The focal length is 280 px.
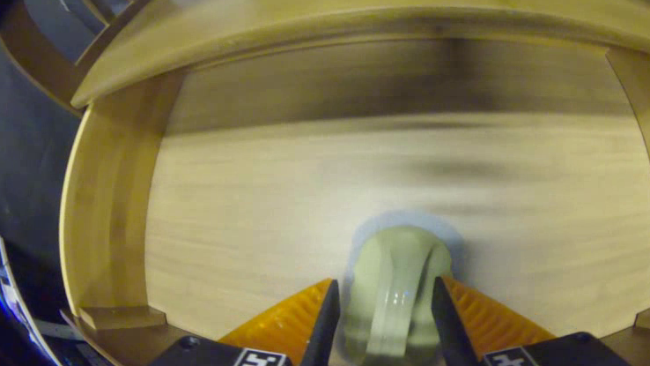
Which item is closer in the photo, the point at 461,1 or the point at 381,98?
the point at 461,1

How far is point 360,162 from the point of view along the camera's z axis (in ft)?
0.68

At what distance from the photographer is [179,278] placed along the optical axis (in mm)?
225

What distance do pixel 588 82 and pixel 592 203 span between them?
142mm

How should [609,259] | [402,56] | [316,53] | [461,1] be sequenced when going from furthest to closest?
[316,53] > [402,56] > [609,259] > [461,1]

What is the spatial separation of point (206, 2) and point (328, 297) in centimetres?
22.6

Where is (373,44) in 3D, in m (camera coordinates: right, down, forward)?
(0.041, -0.154, 0.242)

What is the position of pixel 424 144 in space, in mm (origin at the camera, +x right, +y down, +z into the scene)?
(72, -33, 197)

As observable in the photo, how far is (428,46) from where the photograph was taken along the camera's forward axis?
0.736 ft

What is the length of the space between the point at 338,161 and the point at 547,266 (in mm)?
178

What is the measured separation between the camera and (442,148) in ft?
0.63

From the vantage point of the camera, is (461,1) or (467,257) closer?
(461,1)

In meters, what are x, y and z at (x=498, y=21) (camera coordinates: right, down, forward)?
(0.071, -0.081, 0.086)

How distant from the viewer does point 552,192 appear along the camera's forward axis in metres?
0.15

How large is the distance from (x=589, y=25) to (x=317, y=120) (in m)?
0.21

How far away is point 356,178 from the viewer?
204 millimetres

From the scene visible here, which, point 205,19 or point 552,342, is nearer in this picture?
point 552,342

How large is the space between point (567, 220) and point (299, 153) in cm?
21.5

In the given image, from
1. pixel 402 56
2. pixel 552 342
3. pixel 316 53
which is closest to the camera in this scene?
pixel 552 342

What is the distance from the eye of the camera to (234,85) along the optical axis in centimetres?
27.8

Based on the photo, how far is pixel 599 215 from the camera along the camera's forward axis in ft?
0.44

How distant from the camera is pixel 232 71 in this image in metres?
0.29

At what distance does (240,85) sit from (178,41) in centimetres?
14.7
